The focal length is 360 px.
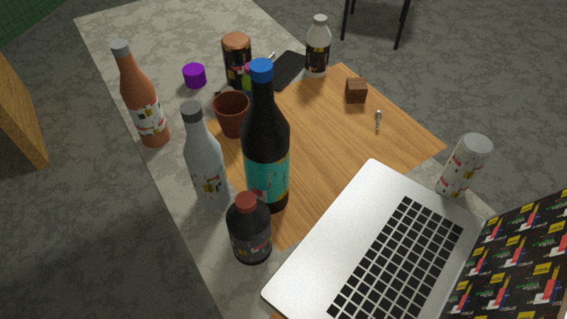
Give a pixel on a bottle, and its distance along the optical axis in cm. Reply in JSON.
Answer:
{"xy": [249, 229], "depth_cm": 51.5}

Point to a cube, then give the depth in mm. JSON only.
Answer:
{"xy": [355, 90], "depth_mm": 816}

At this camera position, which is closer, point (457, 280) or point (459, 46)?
point (457, 280)

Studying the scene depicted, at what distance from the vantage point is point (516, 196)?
1.772 meters

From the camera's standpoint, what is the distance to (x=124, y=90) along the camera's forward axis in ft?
2.126

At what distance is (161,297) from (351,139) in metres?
1.119

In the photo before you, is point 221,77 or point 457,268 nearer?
point 457,268

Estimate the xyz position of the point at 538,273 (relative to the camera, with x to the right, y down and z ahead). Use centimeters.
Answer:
(29.7, 13.2, 42.2)

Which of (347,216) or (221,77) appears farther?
(221,77)

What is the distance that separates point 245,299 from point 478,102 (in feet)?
6.986

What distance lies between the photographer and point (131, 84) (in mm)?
640

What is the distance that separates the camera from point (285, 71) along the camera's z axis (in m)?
0.910

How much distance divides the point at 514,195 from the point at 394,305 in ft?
5.121

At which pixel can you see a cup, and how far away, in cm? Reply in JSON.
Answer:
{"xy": [231, 107], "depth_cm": 78.0}

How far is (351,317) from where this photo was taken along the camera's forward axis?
0.537 m

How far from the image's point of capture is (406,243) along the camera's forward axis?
2.001 ft

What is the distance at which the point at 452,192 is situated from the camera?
0.661 meters

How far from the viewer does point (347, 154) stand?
75.0cm

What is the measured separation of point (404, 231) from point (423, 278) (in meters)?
0.083

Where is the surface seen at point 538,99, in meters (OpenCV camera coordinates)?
(1.565, -0.370, 2.218)
